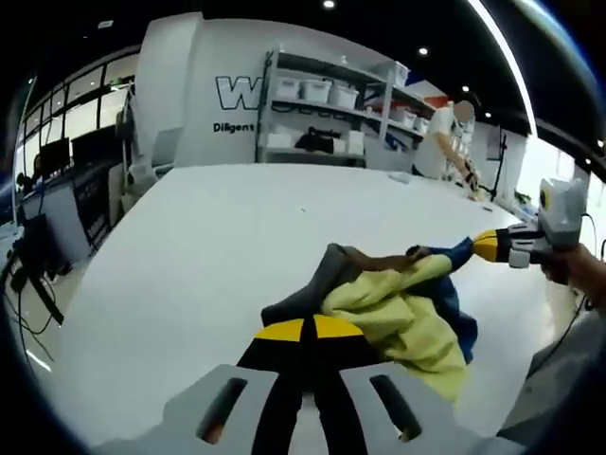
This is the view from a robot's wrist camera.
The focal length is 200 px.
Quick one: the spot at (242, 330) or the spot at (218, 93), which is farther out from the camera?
The spot at (218, 93).
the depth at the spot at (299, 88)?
About 1.85 m.
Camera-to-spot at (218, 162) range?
About 2.28 m.
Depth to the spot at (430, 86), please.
About 2.90 m.
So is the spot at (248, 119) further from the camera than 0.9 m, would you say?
Yes.
